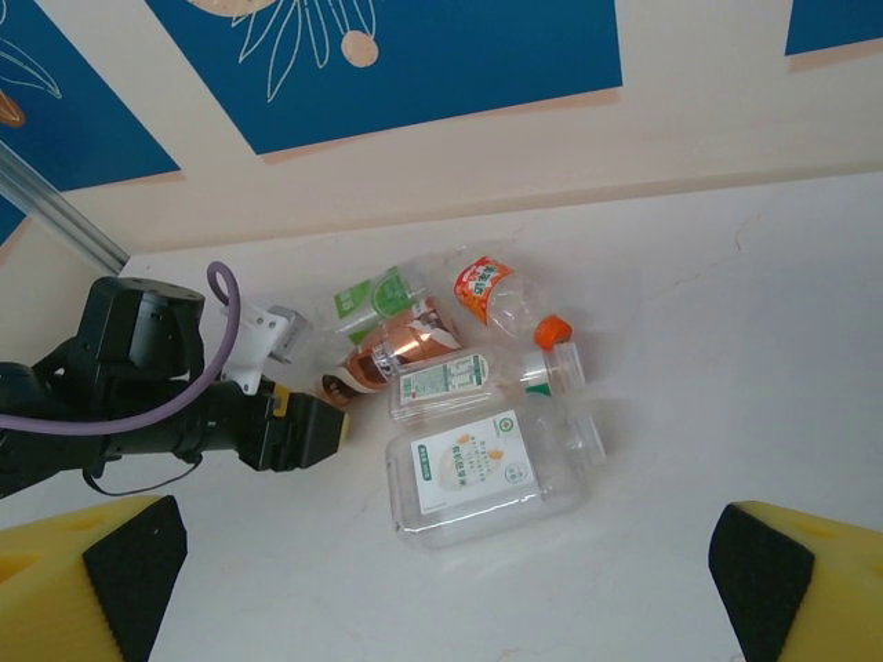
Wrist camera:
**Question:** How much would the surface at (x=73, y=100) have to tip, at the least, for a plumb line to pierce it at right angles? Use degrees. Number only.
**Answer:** 89

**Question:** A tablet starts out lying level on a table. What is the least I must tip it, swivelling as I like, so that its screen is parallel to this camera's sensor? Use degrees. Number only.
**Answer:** 41

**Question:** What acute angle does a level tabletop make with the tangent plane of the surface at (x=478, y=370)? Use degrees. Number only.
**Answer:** 5

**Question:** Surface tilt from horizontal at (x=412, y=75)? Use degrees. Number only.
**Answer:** 89

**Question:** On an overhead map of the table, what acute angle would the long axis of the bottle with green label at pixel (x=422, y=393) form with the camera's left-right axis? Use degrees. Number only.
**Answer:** 7

